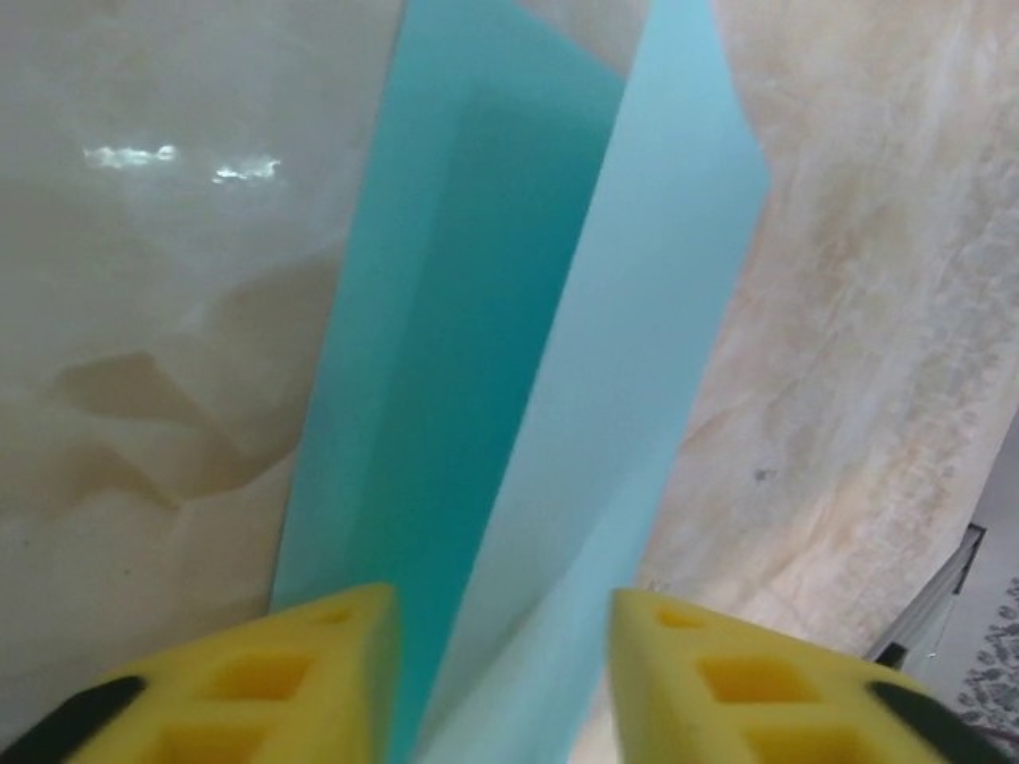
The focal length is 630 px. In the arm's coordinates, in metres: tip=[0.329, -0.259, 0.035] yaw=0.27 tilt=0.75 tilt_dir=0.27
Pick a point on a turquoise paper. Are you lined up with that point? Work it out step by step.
Turquoise paper: at (497, 112)
Spot straight below the gripper: (431, 555)
Error right in the image ≈ 0.016 m
Error up in the image ≈ 0.068 m
Image right, in the arm's axes = (cos(yaw), sin(yaw)) = (cos(0.27), sin(0.27)) = (0.964, 0.267)
Image up, in the arm's axes = (-sin(yaw), cos(yaw)) = (-0.267, 0.964)
Move = error right × image right + error up × image up = 0.016 × (0.964, 0.267) + 0.068 × (-0.267, 0.964) = (-0.003, 0.070) m
Target = tip + move = (0.329, -0.259) + (-0.003, 0.070) = (0.326, -0.189) m
Length of the move = √((-0.003)² + 0.070²) = 0.070 m
Lined up (within 0.02 m)? 0.070 ≥ 0.02, so no
